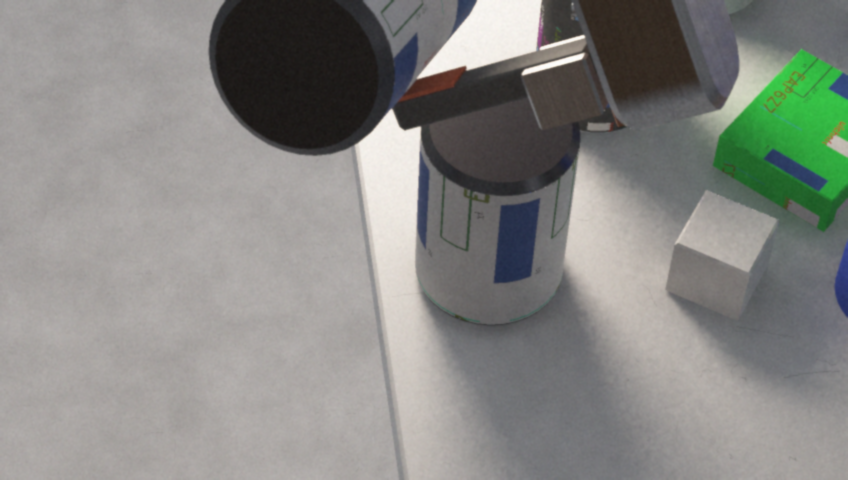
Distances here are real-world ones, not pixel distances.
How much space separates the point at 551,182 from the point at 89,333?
38.70 inches

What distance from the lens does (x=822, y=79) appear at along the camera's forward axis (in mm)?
1081

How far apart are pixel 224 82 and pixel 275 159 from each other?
4.185ft

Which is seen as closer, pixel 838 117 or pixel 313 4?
pixel 313 4

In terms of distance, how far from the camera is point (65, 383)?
180.6cm

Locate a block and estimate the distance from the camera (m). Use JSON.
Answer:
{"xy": [721, 255], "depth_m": 0.991}

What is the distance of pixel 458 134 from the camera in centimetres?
94.0

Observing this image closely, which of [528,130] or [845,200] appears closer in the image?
[528,130]

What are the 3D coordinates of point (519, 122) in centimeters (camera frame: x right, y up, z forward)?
(4.4, 5.4, 94.6)

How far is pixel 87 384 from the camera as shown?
1.806 meters

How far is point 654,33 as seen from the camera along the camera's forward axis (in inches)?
26.75

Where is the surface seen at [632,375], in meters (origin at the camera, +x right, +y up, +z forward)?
(0.101, -0.066, 0.995)

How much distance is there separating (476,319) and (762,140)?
181 mm

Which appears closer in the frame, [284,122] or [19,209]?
[284,122]

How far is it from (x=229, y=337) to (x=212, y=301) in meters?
0.043

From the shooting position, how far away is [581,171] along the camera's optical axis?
1072 mm

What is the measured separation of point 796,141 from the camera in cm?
105.4

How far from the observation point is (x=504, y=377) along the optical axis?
992 millimetres
